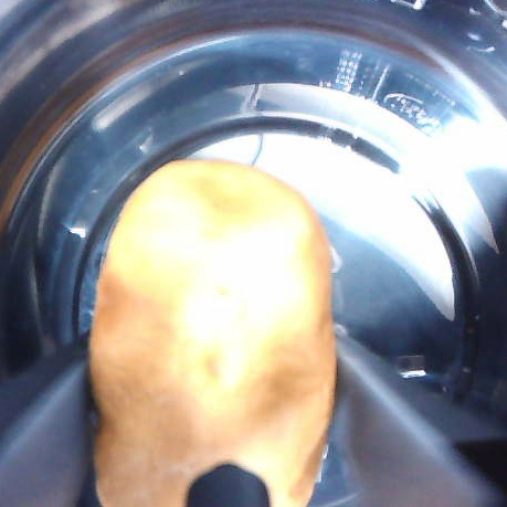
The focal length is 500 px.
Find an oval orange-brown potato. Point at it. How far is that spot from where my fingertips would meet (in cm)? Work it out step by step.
Where the fingertips would meet: at (221, 336), depth ≈ 13.4 cm
Oval orange-brown potato: at (214, 355), depth ≈ 8.6 cm
Forward = object depth - fingertip depth = 8.6 - 13.4 = -4.8 cm
Right of the fingertips ≈ -0.1 cm
Down from the fingertips ≈ -0.6 cm
Total distance = √(forward² + right² + down²) = √((-4.8)² + (-0.1)² + (-0.6)²) = 4.8 cm
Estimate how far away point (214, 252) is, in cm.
8.9
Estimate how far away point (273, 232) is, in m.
0.093
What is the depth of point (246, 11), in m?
0.139
